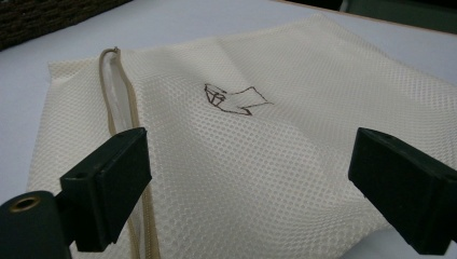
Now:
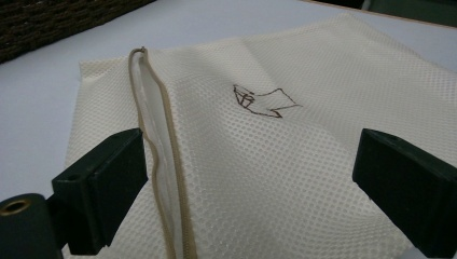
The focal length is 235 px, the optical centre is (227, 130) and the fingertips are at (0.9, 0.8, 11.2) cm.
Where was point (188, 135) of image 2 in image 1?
[154, 134]
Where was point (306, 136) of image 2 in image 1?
[275, 132]
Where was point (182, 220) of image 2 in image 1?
[144, 218]
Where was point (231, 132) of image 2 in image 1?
[200, 130]
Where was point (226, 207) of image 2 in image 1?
[191, 204]
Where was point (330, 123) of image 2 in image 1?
[299, 119]
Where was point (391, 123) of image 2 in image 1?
[358, 118]
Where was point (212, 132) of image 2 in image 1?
[181, 130]
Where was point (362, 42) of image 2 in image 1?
[333, 42]
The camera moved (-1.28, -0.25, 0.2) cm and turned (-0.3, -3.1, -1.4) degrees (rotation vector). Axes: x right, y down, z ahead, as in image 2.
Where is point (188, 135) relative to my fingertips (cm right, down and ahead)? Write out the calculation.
Match in image 1: (154, 134)
Lens distortion: small
Corrected for the turn = (154, 134) rotated by (0.3, 3.1, 1.4) degrees = (168, 131)
Shift in x = 168 - 188 = -20 px
Pixels from centre = 168 - 227 = -59 px
Depth = (focal length * move right - pixels from centre * move ahead) / shift = (235 * (-1.28) - (-59) * 0.2) / (-20) = (-300.8 - (-11.8)) / (-20) = -289 / (-20) = 14.4 cm
Right of the camera = (x - centre x) * depth / focal length = (188 - 227) * 14.4 / 235 = -2.4 cm
Down from the camera = (y - centre y) * depth / focal length = (135 - 130) * 14.4 / 235 = 0.3 cm
From the fingertips = (right, down, depth) - fingertips = (-2.4, 0.3, 14.4) - (0.9, 0.8, 11.2) = (-3.3, -0.5, 3.2) cm
Between the fingers? no
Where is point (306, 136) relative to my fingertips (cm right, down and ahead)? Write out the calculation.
Match in image 1: (275, 132)
Lens distortion: small
Corrected for the turn = (275, 132) rotated by (0.3, 3.1, 1.4) degrees = (288, 132)
Shift in x = 288 - 306 = -18 px
Pixels from centre = 288 - 227 = 61 px
Depth = (focal length * move right - pixels from centre * move ahead) / shift = (235 * (-1.28) - 61 * 0.2) / (-18) = (-300.8 - 12.2) / (-18) = -313 / (-18) = 17.4 cm
Right of the camera = (x - centre x) * depth / focal length = (306 - 227) * 17.4 / 235 = 5.8 cm
Down from the camera = (y - centre y) * depth / focal length = (136 - 130) * 17.4 / 235 = 0.4 cm
From the fingertips = (right, down, depth) - fingertips = (5.8, 0.4, 17.4) - (0.9, 0.8, 11.2) = (4.9, -0.4, 6.2) cm
Between the fingers? no
